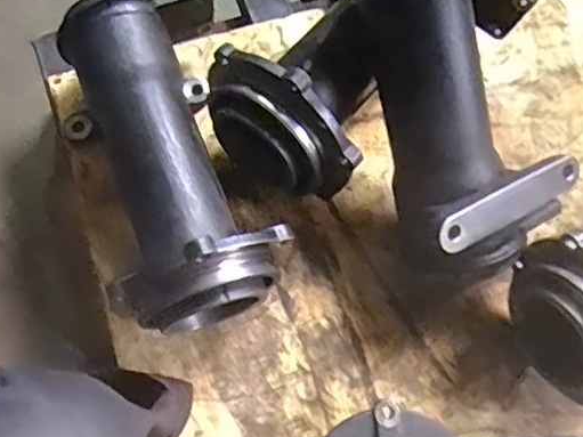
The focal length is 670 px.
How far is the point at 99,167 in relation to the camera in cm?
65.9

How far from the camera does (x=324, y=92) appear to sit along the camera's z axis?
0.602 m

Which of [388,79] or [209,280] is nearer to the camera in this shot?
[209,280]

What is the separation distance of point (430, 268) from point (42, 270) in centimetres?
44.9

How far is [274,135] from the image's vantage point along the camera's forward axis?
1.906 ft

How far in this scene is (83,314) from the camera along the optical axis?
780 millimetres

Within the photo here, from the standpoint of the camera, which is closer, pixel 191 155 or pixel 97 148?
pixel 191 155

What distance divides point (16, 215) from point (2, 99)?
146mm

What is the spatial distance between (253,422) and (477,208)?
28.0 cm

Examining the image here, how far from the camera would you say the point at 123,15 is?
0.579m

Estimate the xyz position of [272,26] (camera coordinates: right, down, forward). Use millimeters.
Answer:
(-22, -204, 717)

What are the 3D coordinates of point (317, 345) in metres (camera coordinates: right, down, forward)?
(0.023, 0.122, 0.654)

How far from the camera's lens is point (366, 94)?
0.616 metres

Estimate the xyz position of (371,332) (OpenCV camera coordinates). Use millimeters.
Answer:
(74, 110, 661)

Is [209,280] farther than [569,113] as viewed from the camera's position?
No

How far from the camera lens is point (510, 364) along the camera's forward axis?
67.3 centimetres

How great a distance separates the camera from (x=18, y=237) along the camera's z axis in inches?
30.53

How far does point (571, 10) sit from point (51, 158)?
60.5cm

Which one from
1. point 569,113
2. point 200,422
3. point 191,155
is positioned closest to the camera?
point 191,155

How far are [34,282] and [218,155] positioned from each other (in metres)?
0.281

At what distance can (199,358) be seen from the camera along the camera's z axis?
637mm

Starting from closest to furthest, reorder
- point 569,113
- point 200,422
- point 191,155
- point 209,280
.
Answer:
point 209,280, point 191,155, point 200,422, point 569,113

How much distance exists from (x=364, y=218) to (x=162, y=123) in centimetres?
23.6
